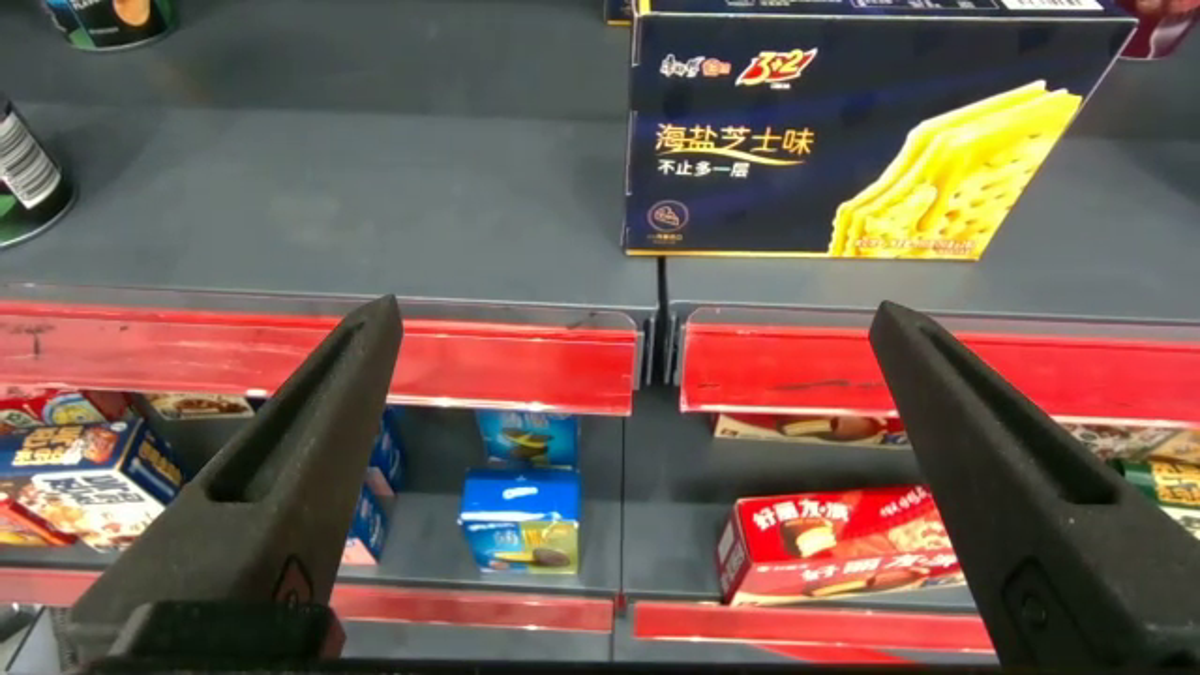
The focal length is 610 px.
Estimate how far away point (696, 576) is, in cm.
57.9
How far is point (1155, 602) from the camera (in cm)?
6.5
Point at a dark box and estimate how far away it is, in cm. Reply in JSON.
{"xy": [854, 132], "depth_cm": 22.2}
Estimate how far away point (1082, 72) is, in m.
0.201
